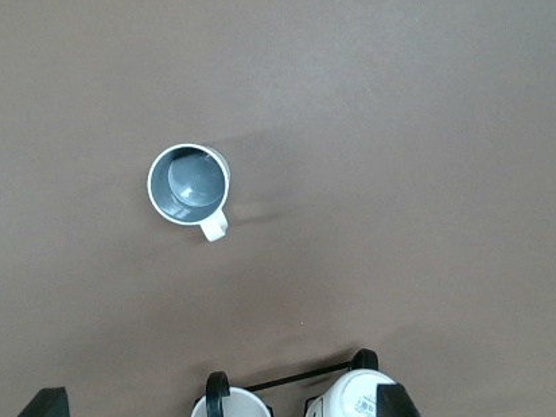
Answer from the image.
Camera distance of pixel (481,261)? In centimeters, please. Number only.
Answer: 63.6
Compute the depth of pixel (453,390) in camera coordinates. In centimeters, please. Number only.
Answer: 66.1
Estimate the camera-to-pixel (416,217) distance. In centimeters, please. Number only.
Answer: 62.7
